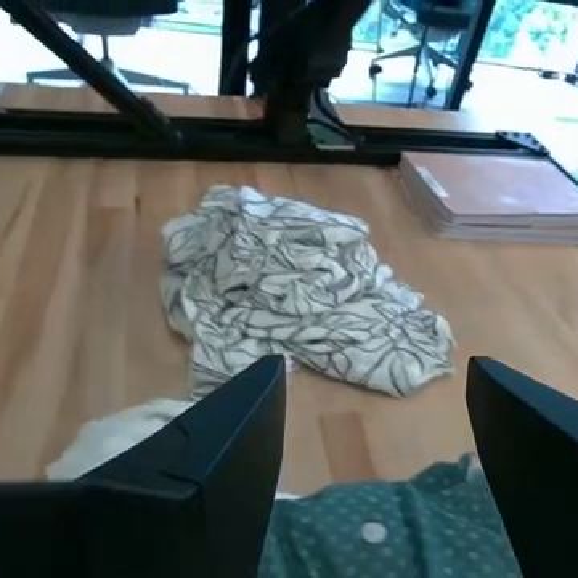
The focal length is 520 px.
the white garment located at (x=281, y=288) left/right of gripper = left
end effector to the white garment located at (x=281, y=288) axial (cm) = 28.0
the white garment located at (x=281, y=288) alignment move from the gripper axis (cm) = left by 5.2, then down by 8.4
